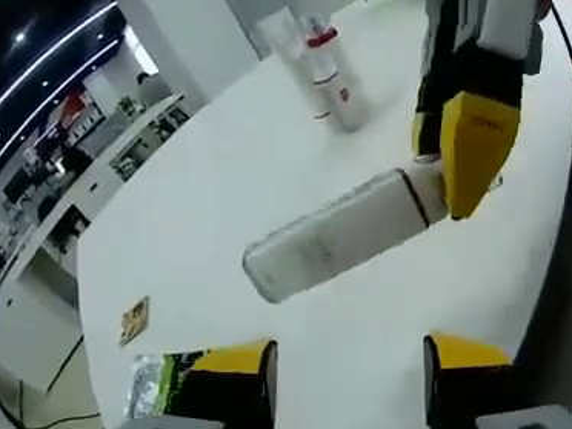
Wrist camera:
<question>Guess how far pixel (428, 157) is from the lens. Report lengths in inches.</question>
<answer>5.0 inches</answer>
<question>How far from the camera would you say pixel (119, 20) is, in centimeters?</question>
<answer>450.5 centimeters</answer>
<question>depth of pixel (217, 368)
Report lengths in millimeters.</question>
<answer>88 millimeters</answer>
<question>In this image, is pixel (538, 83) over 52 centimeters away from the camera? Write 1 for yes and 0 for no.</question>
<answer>0</answer>
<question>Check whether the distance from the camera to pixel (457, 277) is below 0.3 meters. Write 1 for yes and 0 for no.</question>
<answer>1</answer>
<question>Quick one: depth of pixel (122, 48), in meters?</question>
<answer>5.089 meters</answer>
